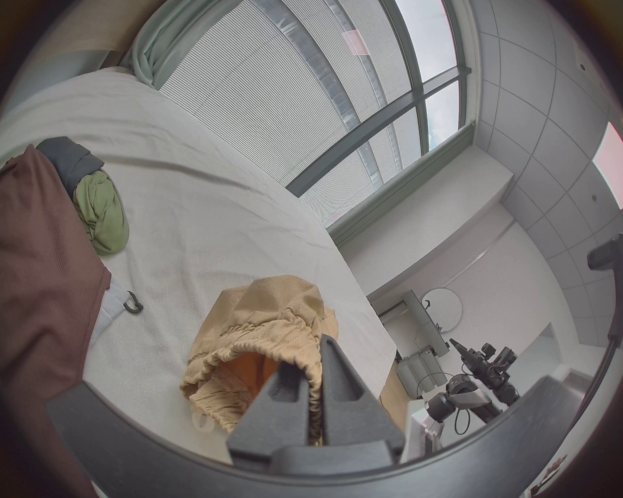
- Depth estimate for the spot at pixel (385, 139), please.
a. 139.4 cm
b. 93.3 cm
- a. 139.4 cm
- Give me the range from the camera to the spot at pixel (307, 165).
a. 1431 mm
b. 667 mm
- a. 1431 mm
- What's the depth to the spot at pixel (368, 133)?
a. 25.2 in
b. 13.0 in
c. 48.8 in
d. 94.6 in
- c. 48.8 in
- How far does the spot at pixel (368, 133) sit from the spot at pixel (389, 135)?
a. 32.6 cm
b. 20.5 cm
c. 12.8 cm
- a. 32.6 cm
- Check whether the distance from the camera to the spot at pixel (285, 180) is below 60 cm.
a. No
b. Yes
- a. No
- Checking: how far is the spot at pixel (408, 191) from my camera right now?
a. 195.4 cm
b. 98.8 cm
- a. 195.4 cm
